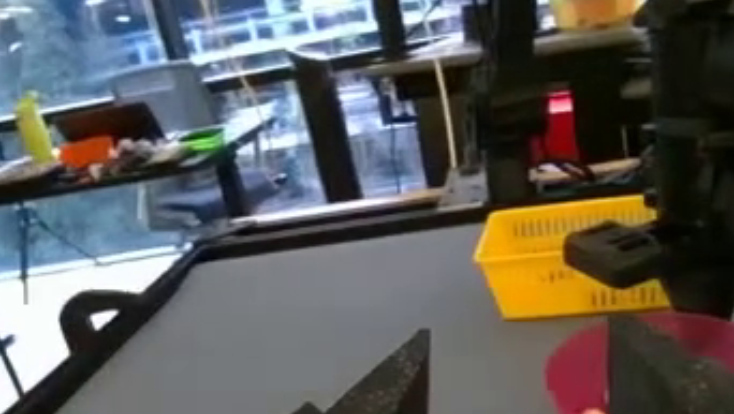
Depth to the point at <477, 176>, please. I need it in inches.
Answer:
34.9 inches
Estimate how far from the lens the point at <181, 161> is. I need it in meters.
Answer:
2.189 meters
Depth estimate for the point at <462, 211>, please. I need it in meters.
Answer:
0.780 meters
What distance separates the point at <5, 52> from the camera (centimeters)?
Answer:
371.3 centimeters
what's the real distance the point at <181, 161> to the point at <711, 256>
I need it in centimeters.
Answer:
196.7 centimeters
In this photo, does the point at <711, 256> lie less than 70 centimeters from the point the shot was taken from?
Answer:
yes
